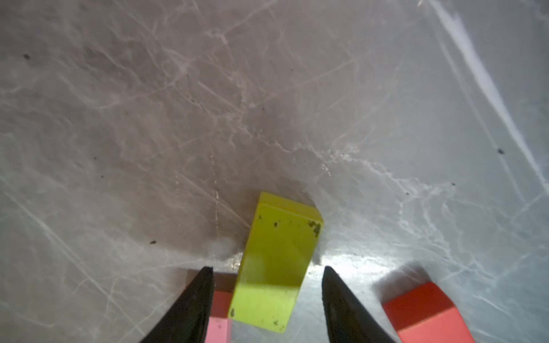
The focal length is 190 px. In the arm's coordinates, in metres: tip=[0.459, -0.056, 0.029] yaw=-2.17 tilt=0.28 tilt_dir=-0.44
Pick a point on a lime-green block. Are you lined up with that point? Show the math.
Lime-green block: at (276, 261)
Where the gripper would land: (265, 279)
Offset right in the picture ~ 0.005 m
Offset up in the picture ~ 0.013 m
Picture right, in the arm's axes = (cos(yaw), sin(yaw)) = (cos(-2.17), sin(-2.17)) = (-0.564, -0.826)
Picture up, in the arm's axes = (-sin(yaw), cos(yaw)) = (0.826, -0.564)
Move = offset right * picture right + offset up * picture up = 0.005 * (-0.564, -0.826) + 0.013 * (0.826, -0.564) = (0.008, -0.011) m
Goal = tip + move = (0.459, -0.056) + (0.008, -0.011) = (0.467, -0.067) m
Distance to move = sqrt(0.008**2 + (-0.011)**2) = 0.014 m
Lined up (within 0.02 m)? 0.014 < 0.02, so yes
